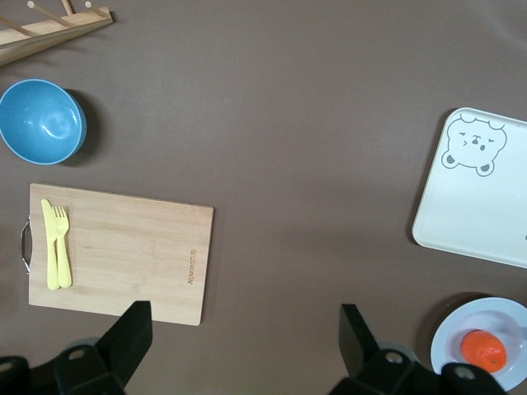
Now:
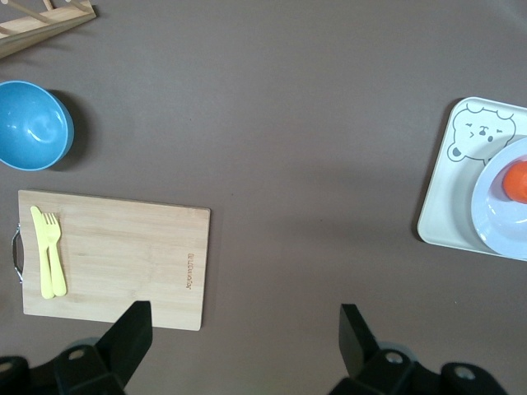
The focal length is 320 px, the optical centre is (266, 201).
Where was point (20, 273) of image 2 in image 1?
[28, 264]
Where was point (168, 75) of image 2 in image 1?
[178, 78]
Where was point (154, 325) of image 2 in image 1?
[155, 321]
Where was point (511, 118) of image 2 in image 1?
[502, 128]
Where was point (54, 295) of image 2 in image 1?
[60, 287]
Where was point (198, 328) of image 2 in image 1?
[197, 324]
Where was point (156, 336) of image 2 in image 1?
[157, 331]
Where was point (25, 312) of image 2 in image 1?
[30, 302]
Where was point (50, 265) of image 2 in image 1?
[57, 257]
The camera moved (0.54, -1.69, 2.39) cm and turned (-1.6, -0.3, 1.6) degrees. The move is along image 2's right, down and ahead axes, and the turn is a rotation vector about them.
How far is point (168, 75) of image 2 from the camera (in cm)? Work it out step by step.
Same point in image 1: (178, 78)
Lens distortion: small
Without the rotation = (178, 78) rotated by (1.6, 0.3, -1.6) degrees = (175, 70)
Parallax in x = 175 - 168 = 7 px, too small to triangulate
Estimated depth: about 52.6 cm
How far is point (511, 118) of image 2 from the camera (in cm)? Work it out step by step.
Same point in image 1: (502, 128)
Lens distortion: small
Without the rotation = (502, 128) rotated by (1.6, 0.3, -1.6) degrees = (504, 112)
Parallax in x = 504 - 511 = -7 px, too small to triangulate
Estimated depth: about 55.8 cm
